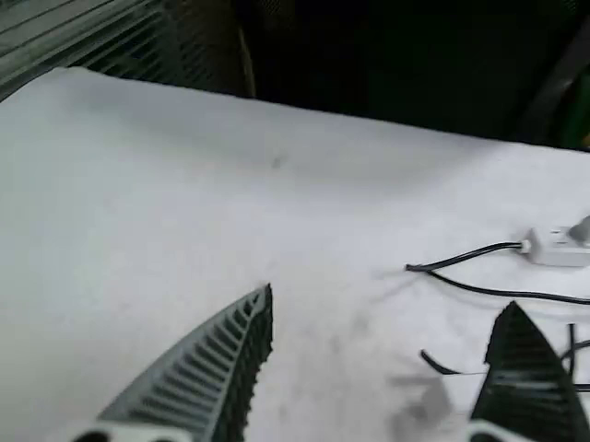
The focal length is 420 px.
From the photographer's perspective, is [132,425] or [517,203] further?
[517,203]

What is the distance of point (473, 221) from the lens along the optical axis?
0.334 m

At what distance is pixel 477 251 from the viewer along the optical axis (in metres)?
0.311

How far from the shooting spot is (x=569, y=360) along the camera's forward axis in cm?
26.0

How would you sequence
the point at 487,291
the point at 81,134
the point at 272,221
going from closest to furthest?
1. the point at 487,291
2. the point at 272,221
3. the point at 81,134

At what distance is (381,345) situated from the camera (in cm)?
26.4

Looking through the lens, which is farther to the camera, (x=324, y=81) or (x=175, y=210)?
(x=324, y=81)

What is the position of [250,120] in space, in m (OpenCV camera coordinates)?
(-0.036, -0.094, 0.411)

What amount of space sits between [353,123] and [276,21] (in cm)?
15.4

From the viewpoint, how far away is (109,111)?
0.416m

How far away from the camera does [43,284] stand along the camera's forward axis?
285mm

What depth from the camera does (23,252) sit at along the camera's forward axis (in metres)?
0.302

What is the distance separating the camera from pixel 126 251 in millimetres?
306

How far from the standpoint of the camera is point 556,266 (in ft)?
1.011

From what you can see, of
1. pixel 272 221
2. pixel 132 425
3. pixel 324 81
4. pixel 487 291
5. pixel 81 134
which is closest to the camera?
pixel 132 425

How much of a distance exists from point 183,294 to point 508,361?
22.3 centimetres

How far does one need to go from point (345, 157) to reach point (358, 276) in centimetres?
12.6

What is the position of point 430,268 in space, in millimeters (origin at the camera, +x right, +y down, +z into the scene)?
(103, 37, 300)

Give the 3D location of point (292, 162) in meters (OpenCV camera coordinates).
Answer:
(0.005, -0.048, 0.373)

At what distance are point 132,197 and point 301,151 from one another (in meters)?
0.152

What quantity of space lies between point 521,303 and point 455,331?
5.5 cm

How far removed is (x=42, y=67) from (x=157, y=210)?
0.321m

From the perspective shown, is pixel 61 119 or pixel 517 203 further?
pixel 61 119
